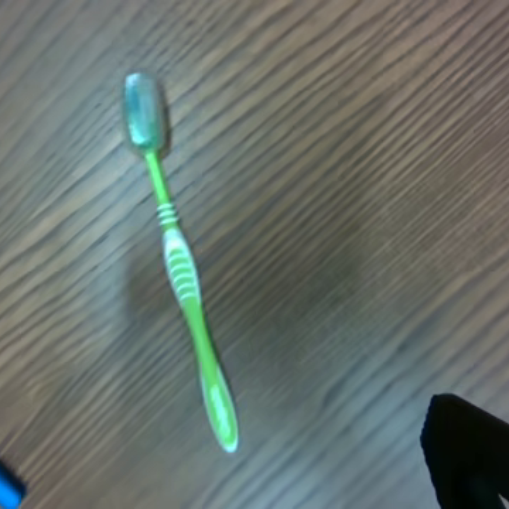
[request] In the wrist camera image, what side-to-side and up-down translation aligns the tool tip with the green toothbrush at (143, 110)?
Options: 2.6 centimeters left / 4.3 centimeters down | 2.6 centimeters right / 4.3 centimeters down | 2.6 centimeters right / 4.3 centimeters up | 2.6 centimeters left / 4.3 centimeters up
[reply] 2.6 centimeters left / 4.3 centimeters up
